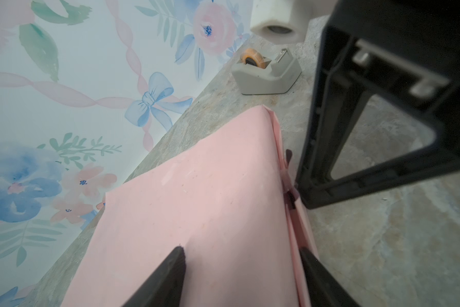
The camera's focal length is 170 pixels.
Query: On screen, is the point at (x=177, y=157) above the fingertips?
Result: Yes.
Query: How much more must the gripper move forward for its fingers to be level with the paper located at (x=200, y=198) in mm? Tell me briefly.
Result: 34 millimeters forward.
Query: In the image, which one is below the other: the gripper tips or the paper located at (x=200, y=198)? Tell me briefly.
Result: The gripper tips appear below the paper located at (x=200, y=198) in the image.
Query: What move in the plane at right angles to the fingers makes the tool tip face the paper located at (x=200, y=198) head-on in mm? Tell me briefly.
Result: Jog 29 millimeters to the left and 9 millimeters up.
